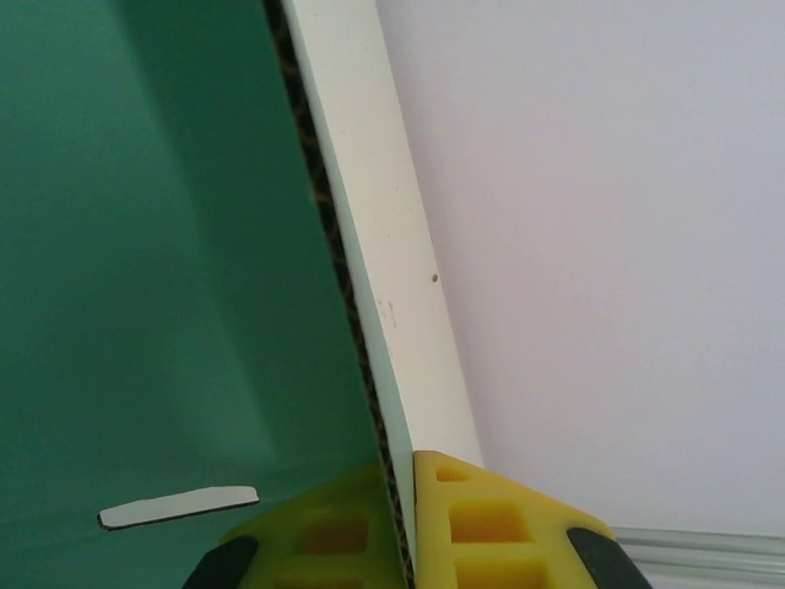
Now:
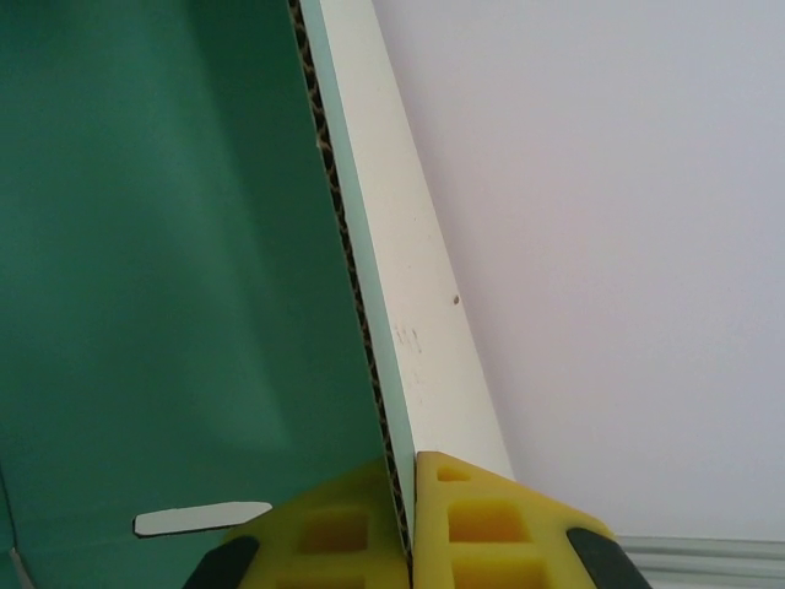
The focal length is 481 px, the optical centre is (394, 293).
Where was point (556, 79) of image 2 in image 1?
[553, 49]
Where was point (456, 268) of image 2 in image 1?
[437, 244]
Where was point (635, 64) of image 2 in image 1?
[636, 39]
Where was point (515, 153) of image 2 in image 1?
[505, 127]
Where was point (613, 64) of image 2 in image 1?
[613, 37]
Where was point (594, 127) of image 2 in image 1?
[588, 103]
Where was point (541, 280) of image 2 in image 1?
[523, 261]
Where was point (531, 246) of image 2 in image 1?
[516, 225]
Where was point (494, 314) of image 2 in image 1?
[473, 295]
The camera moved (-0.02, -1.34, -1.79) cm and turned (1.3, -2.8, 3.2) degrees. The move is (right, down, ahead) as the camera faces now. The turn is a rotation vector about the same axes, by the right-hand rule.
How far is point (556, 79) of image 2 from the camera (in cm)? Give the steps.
In image 1: (553, 49)
Lens distortion: small
Without the rotation = (553, 49) rotated by (-1.3, 2.8, -3.2) degrees = (564, 49)
Disparity in y = 49 − 79 = -30 px
Pixels from centre = 49 − 293 = -244 px
Depth = (focal length × move down − pixels from centre × move ahead) ÷ disparity = (481 × (-1.34) − (-244) × (-1.79)) ÷ (-30) = (-644.54 − 436.76) ÷ (-30) = -1081.3 ÷ (-30) = 36.0 cm
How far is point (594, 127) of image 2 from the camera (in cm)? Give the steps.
In image 1: (588, 103)
Lens distortion: small
Without the rotation = (588, 103) rotated by (-1.3, 2.8, -3.2) degrees = (603, 100)
Disparity in y = 100 − 127 = -27 px
Pixels from centre = 100 − 293 = -193 px
Depth = (focal length × move down − pixels from centre × move ahead) ÷ disparity = (481 × (-1.34) − (-193) × (-1.79)) ÷ (-27) = (-644.54 − 345.47) ÷ (-27) = -990.01 ÷ (-27) = 36.7 cm
